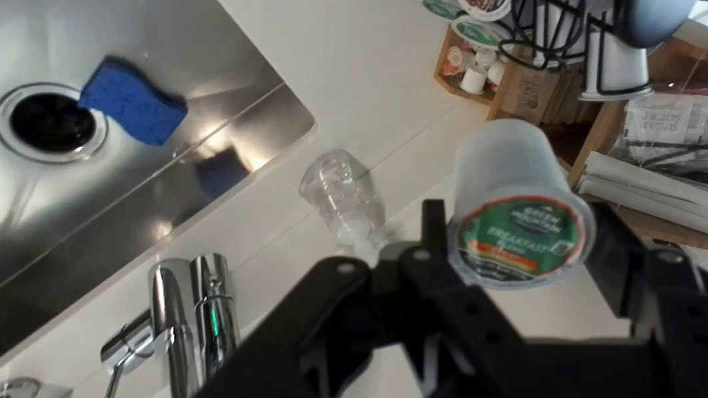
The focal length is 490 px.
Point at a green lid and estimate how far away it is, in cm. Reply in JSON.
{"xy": [522, 239], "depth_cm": 14.7}
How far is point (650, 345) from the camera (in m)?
0.096
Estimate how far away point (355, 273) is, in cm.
11.4
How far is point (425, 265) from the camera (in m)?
0.120
